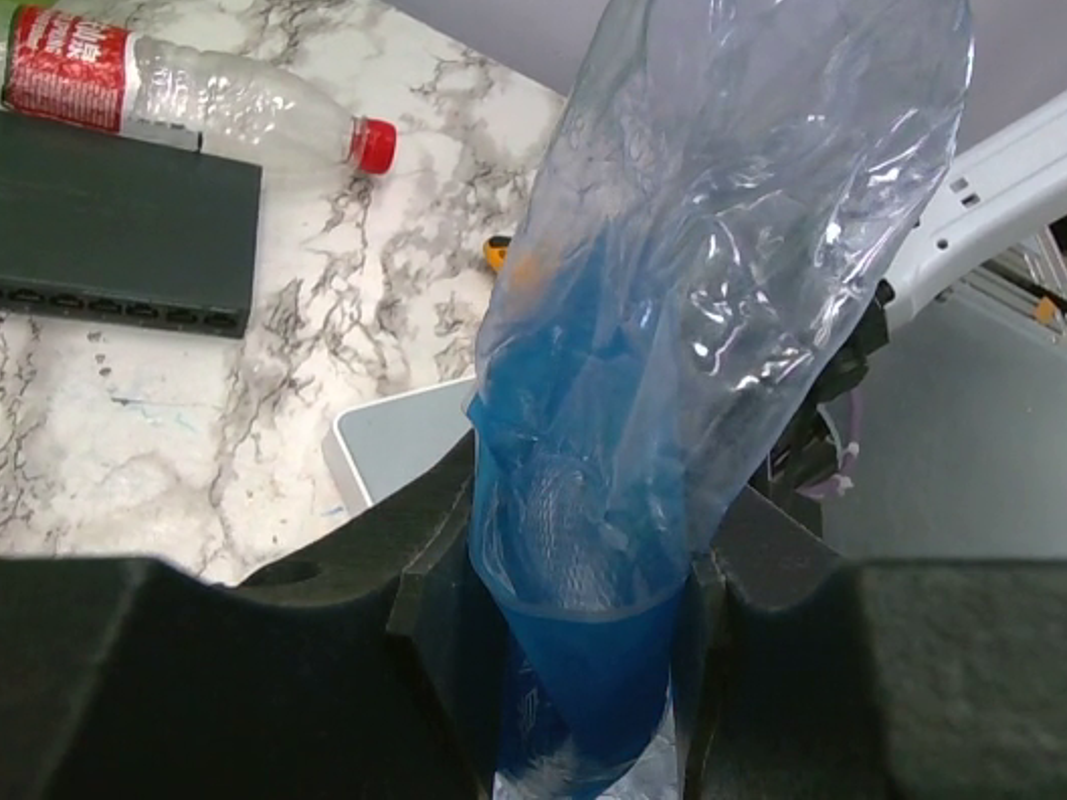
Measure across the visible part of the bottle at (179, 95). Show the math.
Real size: about 5.3 cm
Edge pixels: (167, 145), (191, 49)
Size in the image = sqrt((191 - 167)^2 + (145 - 49)^2) = 99 px
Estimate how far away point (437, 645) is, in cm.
7.5
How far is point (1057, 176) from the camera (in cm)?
39.5
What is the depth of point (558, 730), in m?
0.095
